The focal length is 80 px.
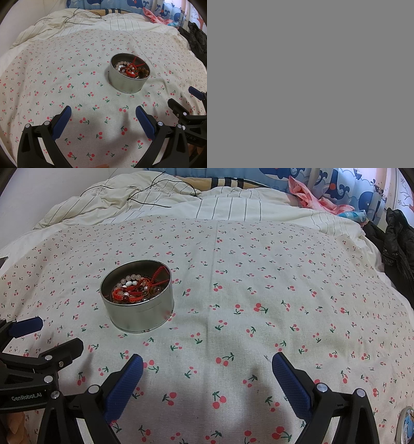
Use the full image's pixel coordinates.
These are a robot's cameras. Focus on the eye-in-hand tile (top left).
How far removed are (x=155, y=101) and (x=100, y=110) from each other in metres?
0.12

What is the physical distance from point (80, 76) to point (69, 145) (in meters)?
0.16

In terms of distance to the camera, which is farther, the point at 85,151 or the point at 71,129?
the point at 71,129

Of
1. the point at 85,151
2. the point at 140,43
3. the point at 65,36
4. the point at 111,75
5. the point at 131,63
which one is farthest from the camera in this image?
the point at 65,36

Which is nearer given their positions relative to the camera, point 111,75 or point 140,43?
point 111,75

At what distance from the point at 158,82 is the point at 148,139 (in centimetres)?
14.7

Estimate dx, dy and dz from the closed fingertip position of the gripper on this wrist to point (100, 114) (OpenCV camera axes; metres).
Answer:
(-0.005, 0.022, 0.012)

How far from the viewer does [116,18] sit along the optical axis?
0.53 meters

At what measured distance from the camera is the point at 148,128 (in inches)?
2.62

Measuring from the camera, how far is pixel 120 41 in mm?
313

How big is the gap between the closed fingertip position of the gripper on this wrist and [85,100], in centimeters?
4.2

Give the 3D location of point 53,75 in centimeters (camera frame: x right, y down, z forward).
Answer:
(-14.7, -2.6, 20.2)

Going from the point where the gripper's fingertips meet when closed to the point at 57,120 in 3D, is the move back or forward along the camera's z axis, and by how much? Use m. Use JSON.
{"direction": "back", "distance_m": 0.063}

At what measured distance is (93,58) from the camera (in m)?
0.24

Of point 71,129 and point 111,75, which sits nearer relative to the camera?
point 71,129

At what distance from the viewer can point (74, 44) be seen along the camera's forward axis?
300 millimetres

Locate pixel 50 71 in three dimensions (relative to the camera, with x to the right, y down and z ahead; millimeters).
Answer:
(-167, -43, 210)

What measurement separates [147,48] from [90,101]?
0.31 meters

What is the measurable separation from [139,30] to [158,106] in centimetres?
54.5

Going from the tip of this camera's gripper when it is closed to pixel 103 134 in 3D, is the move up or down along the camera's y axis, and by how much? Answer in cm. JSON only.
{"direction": "down", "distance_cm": 5.5}

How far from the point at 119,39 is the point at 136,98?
28.4 cm

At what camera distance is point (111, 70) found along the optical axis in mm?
166

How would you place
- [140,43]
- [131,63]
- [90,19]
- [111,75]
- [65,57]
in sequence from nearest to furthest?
[111,75]
[131,63]
[65,57]
[140,43]
[90,19]

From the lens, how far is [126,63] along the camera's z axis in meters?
0.19

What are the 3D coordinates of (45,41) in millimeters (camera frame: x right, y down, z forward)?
(-385, -289, 369)

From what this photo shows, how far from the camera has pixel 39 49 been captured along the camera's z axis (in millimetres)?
311

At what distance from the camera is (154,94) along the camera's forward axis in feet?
0.53
